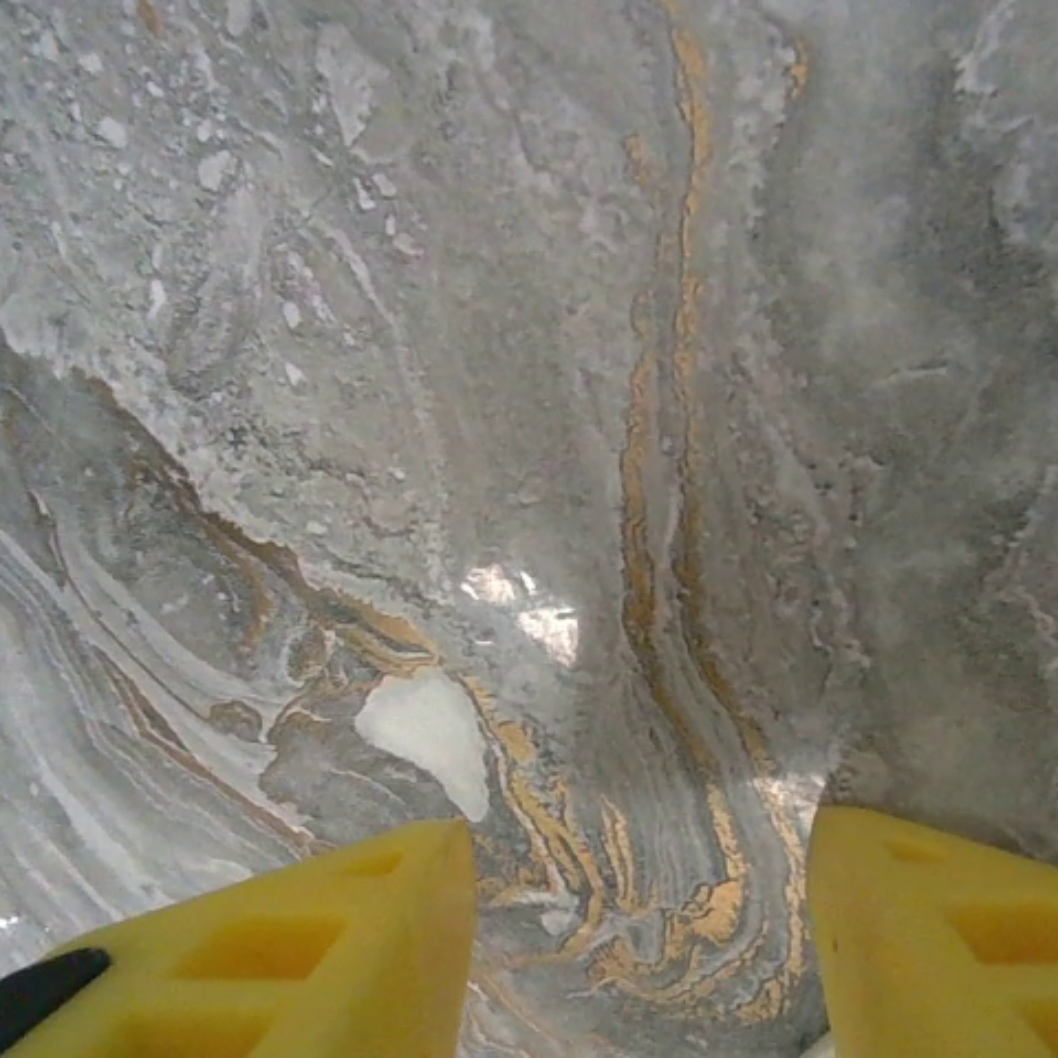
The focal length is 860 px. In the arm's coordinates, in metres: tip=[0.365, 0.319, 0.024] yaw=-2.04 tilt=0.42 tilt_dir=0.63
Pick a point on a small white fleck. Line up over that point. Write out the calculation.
Small white fleck: pixel (109, 126)
Spot straight below the gripper: (667, 817)
Gap right in the image ≈ -0.068 m
Gap up in the image ≈ 0.080 m
Image right, in the arm's axes = (cos(yaw), sin(yaw)) = (cos(-2.04), sin(-2.04)) = (-0.452, -0.892)
Image up, in the arm's axes = (-sin(yaw), cos(yaw)) = (0.892, -0.452)
Move = gap right × image right + gap up × image up = -0.068 × (-0.452, -0.892) + 0.080 × (0.892, -0.452) = (0.102, 0.024) m
Target = tip + move = (0.365, 0.319) + (0.102, 0.024) = (0.467, 0.343) m
Length of the move = √(0.102² + 0.024²) = 0.105 m
Already lined up (within 0.02 m)? 0.105 ≥ 0.02, so no
